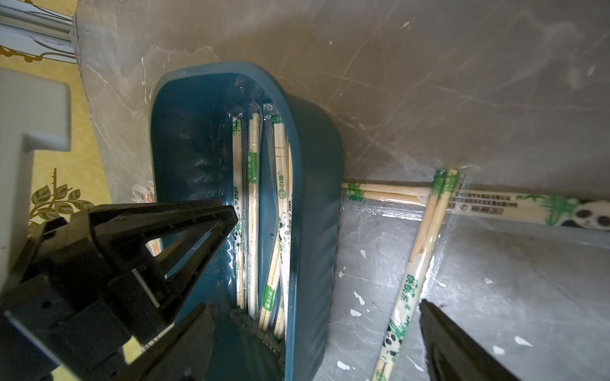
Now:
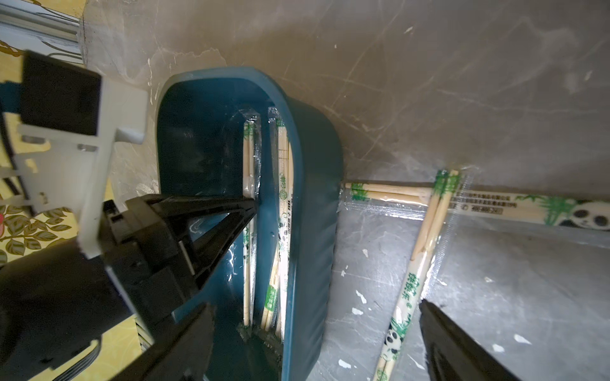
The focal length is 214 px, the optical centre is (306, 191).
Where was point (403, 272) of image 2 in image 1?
[401, 273]
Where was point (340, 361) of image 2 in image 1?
[339, 363]
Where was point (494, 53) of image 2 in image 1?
[494, 48]
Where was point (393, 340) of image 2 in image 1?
[391, 342]
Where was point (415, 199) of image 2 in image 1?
[413, 199]
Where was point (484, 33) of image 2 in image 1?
[484, 28]
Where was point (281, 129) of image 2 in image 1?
[278, 126]
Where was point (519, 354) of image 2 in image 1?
[520, 356]
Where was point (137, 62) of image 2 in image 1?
[130, 61]
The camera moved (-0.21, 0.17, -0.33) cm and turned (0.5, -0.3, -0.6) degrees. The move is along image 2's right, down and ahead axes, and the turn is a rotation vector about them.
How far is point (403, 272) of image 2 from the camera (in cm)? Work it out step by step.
Same point in image 1: (401, 273)
Lens distortion: small
With the camera's turn undone = (401, 273) rotated by (-0.5, 0.3, 0.6) degrees = (402, 276)
Disparity in y = 276 - 272 = 4 px, too small to triangulate
Estimated depth ≈ 14.4 cm
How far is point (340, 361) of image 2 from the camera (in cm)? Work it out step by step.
Same point in image 1: (339, 363)
Lens distortion: small, but non-square pixels can throw off triangulation
Estimated depth ≈ 18.6 cm
